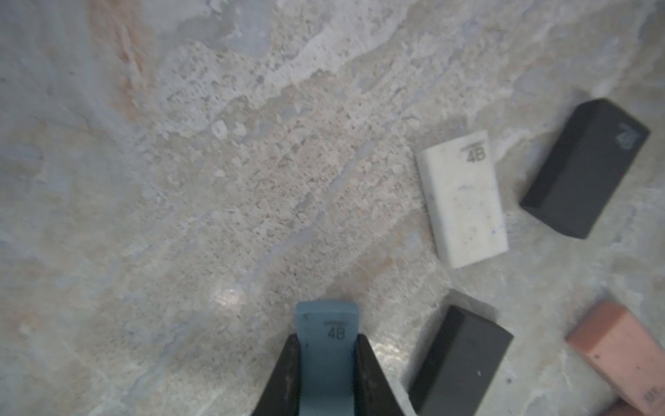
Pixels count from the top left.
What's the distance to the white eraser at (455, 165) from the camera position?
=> Roughly 85 mm from the viewpoint.
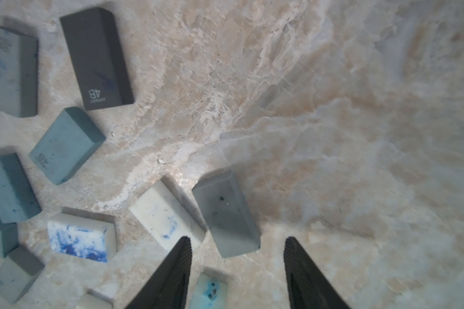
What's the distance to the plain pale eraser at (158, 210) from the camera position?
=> Roughly 113 mm from the viewpoint.
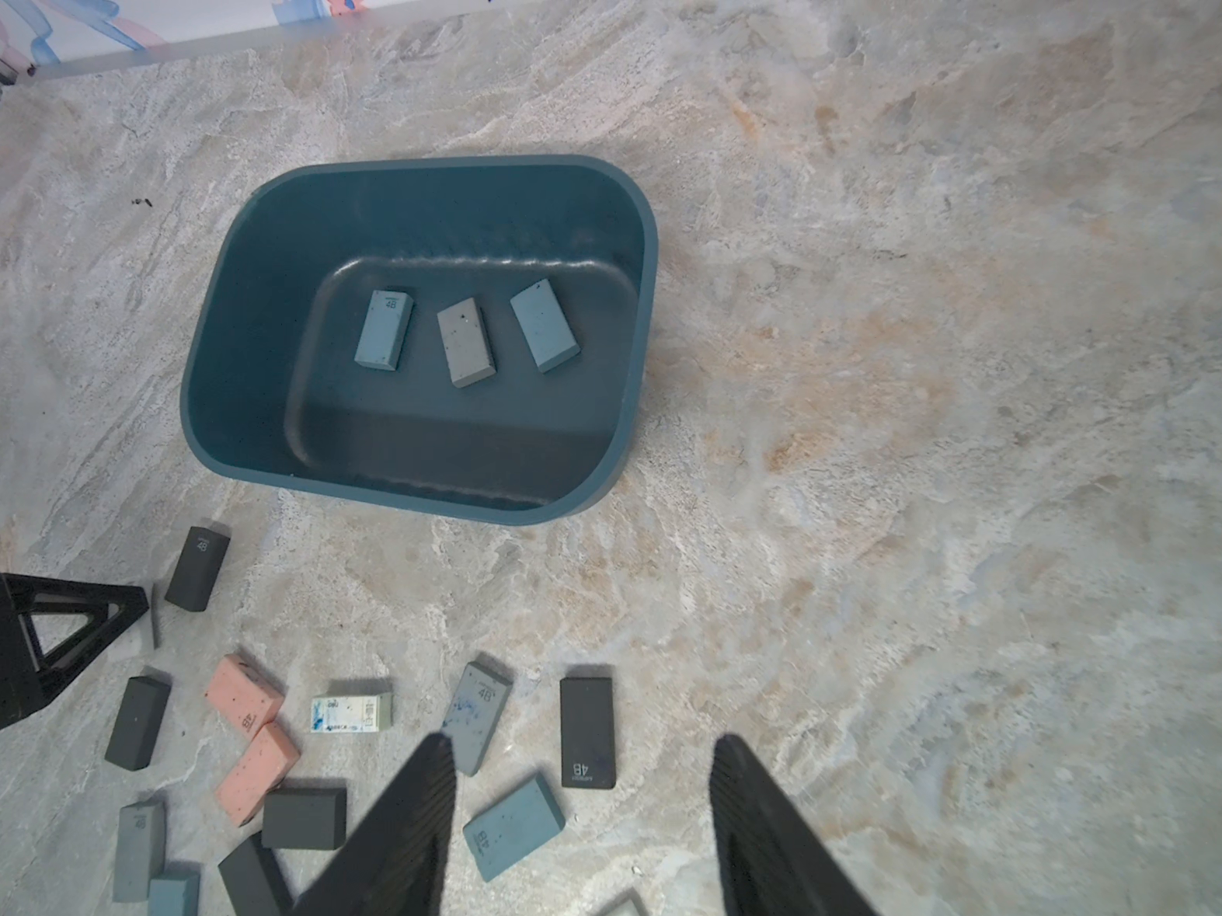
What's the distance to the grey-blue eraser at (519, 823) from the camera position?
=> Roughly 245 mm from the viewpoint.
